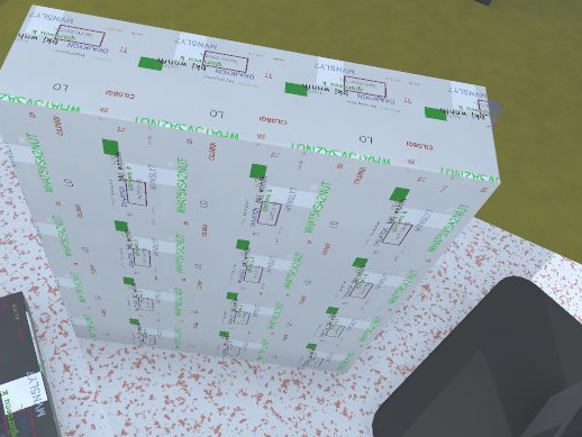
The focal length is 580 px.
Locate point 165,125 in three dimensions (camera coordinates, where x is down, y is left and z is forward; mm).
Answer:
(-38, 51, 235)

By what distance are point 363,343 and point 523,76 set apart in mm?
1926

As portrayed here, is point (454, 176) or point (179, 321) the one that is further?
point (179, 321)

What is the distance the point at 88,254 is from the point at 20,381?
133 millimetres

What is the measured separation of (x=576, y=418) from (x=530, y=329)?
6.63 inches

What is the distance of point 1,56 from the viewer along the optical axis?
170.7cm

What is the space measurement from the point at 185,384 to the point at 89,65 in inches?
10.73

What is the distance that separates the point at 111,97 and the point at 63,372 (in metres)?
0.269

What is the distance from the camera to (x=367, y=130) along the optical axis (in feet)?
0.827

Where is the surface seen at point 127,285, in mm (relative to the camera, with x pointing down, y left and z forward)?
(42, 103, 360)

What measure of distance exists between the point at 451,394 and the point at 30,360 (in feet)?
1.048

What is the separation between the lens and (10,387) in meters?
0.390

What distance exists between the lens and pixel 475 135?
26.2 centimetres

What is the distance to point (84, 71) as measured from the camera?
9.54 inches

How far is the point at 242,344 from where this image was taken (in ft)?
1.405

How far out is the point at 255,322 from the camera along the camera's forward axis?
1.290 ft

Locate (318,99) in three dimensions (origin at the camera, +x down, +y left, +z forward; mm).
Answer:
(-53, -12, 257)

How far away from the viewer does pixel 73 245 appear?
0.322m

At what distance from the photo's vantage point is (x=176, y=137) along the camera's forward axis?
0.240 meters
